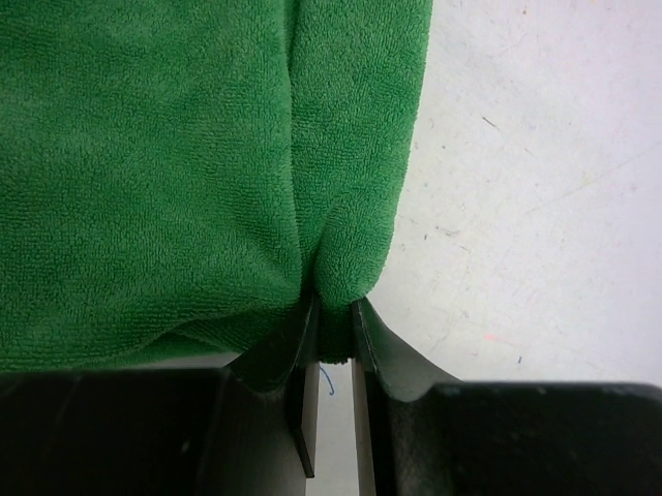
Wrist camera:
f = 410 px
Estimate the distance between the camera and pixel (355,159). In meters, please.
Close to 0.141 m.
From the camera, how far is pixel (498,116) in meters?
That's 0.205 m.
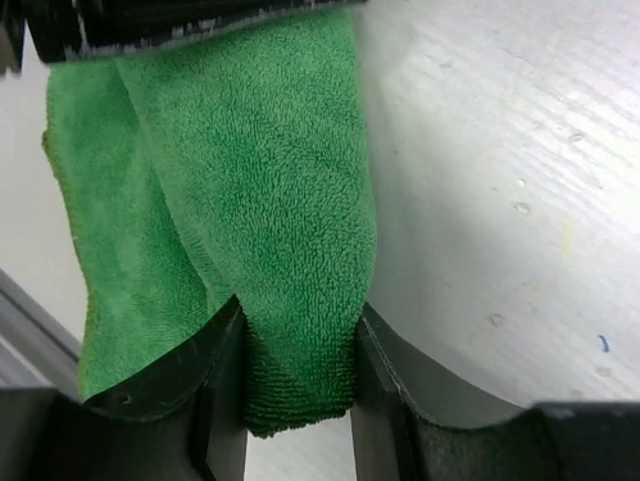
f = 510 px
Estimate the distance between the camera and pixel (232,412). In meters, please.
Close to 0.086 m.
From the camera, how far is pixel (621,87) in meters?
That's 0.145 m.
